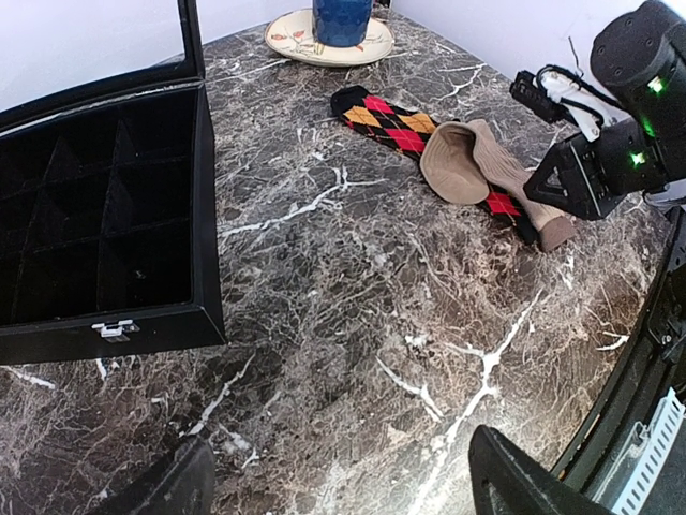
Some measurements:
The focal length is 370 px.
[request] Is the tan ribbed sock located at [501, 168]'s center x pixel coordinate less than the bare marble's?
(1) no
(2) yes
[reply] 1
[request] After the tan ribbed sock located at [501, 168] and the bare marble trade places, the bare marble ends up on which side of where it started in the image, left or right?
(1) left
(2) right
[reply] 2
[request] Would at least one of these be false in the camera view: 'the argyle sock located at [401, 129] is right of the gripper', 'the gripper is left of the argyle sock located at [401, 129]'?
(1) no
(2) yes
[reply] 1
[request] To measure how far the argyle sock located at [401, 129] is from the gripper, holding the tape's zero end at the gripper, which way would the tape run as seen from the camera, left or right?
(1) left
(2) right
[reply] 2
